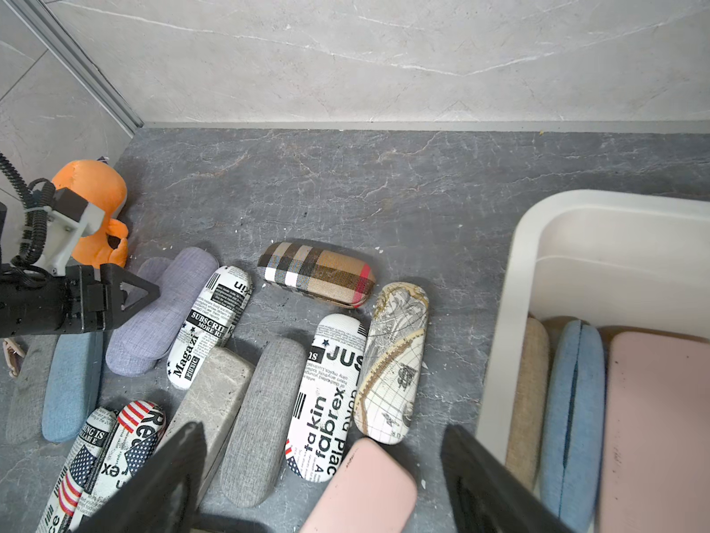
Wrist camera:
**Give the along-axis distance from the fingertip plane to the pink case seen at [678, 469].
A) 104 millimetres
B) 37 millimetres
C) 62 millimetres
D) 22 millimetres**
C) 62 millimetres

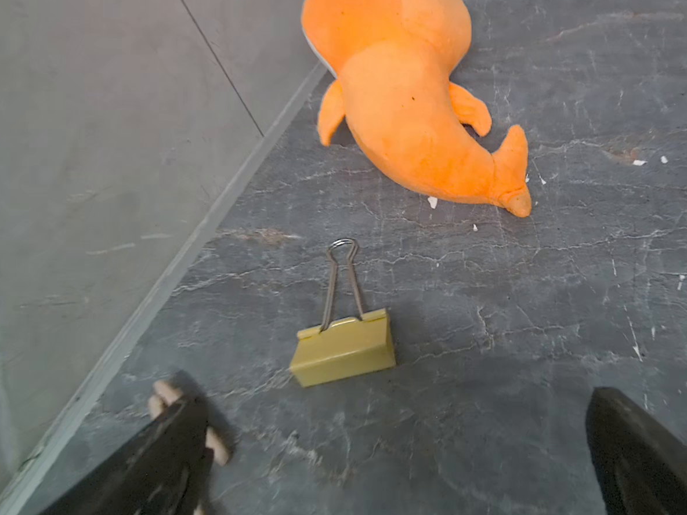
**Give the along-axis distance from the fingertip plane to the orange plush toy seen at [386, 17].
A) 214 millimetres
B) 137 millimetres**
A) 214 millimetres

